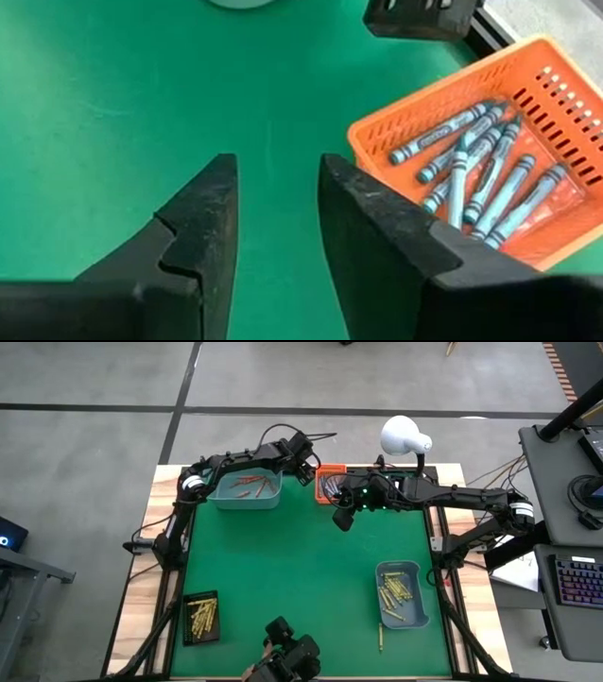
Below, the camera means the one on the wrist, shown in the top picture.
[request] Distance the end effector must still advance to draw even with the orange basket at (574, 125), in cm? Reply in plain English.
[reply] I'd say 18.5 cm.
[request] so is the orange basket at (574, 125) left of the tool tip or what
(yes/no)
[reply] no
